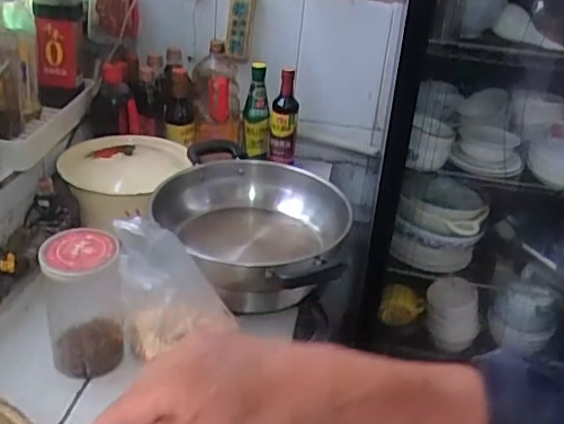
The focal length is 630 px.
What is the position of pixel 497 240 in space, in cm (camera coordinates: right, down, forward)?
(46.4, 6.2, 136.3)

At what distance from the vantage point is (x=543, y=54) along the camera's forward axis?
1009mm

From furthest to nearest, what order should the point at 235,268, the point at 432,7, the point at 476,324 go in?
the point at 476,324 > the point at 432,7 > the point at 235,268

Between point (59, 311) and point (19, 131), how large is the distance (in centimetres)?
36.0

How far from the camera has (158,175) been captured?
1.18 metres

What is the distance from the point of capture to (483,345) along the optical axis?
1.28m

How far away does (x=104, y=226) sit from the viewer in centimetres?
111.7

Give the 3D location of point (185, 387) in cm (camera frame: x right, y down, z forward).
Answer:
(-5.3, 9.6, 34.5)

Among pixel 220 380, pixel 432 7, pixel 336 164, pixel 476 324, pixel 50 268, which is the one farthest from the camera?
pixel 336 164

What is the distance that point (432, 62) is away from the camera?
1.05 metres

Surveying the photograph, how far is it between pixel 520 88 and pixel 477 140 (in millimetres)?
176

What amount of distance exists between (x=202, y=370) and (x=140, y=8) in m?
1.29

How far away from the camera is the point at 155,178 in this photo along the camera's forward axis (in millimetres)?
1166

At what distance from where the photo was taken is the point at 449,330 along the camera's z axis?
1326 mm

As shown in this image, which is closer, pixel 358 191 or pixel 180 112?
pixel 180 112

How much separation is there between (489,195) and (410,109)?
36.7 centimetres

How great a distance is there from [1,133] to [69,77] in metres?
0.24

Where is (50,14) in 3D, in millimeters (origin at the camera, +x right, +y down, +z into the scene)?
(-422, -359, 1140)

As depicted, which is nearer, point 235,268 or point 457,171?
point 235,268

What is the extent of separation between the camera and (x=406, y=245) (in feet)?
4.01

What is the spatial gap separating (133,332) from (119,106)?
53.2 centimetres

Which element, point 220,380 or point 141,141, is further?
point 141,141

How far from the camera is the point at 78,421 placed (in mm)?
806
